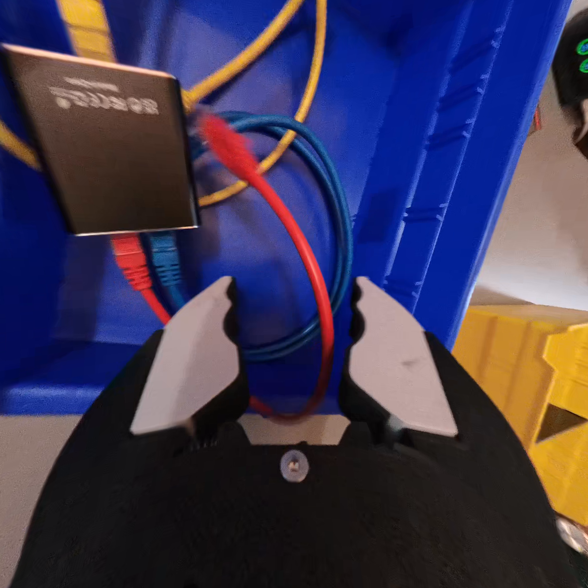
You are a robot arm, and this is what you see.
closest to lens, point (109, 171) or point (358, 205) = point (109, 171)
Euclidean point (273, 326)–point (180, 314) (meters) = 0.110
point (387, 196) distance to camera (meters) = 0.179
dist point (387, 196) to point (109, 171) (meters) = 0.164
